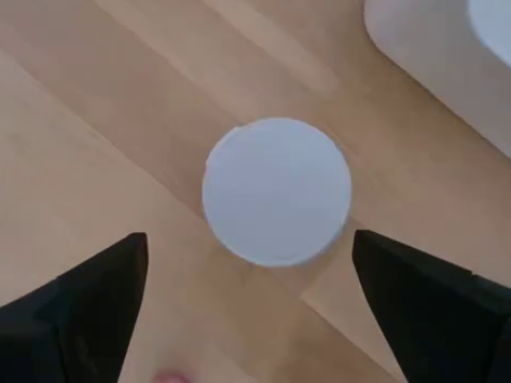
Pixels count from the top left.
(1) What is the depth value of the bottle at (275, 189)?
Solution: ~0.104 meters
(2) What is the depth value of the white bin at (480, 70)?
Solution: ~0.117 meters
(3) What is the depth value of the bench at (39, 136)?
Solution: ~0.179 meters
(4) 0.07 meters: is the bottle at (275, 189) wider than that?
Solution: no
